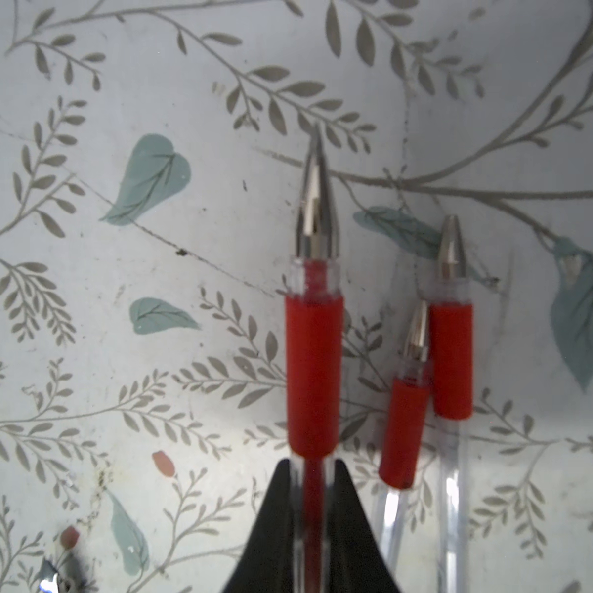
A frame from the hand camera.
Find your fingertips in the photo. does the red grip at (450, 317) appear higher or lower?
higher
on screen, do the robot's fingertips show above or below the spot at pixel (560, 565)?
above
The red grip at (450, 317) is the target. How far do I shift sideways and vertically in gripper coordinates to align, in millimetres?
35 mm to the right and 43 mm up
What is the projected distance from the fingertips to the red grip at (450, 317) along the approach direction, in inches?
0.5 in
